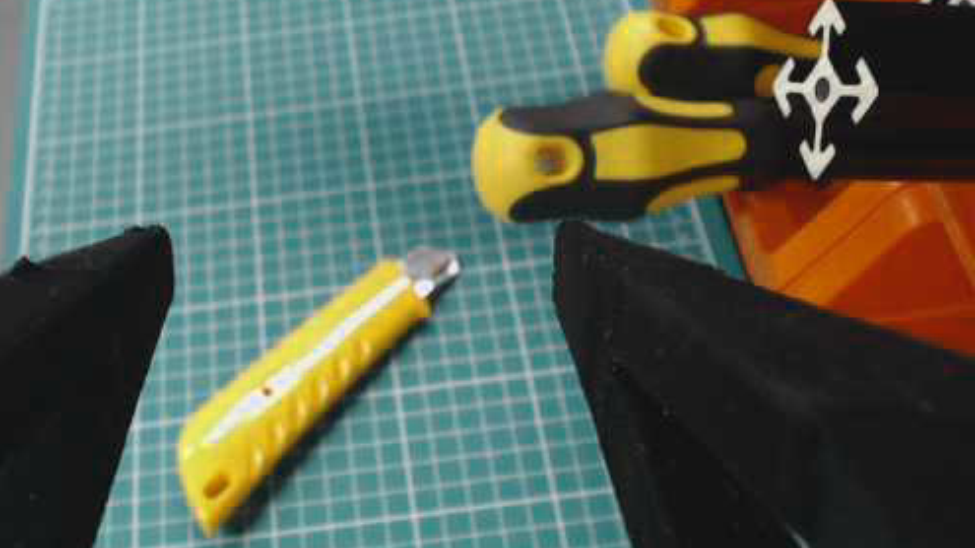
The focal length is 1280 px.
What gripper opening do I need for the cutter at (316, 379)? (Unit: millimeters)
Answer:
Maybe 33 millimeters.
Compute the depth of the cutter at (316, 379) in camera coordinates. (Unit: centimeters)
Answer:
The cutter at (316, 379) sits about 46.0 centimeters away.
